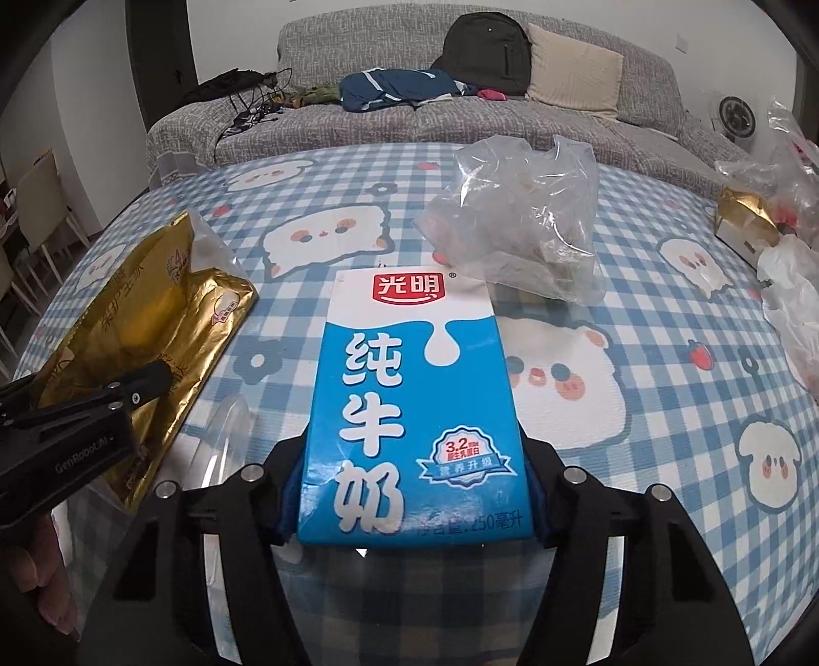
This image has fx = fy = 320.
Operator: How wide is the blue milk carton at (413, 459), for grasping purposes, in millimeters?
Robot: About 63 mm.
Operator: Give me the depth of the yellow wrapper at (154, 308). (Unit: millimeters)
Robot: About 138 mm.
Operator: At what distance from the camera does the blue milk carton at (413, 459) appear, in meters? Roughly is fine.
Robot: About 0.08 m.
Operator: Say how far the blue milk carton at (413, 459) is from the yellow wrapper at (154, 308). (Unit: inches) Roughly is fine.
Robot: About 7 in.
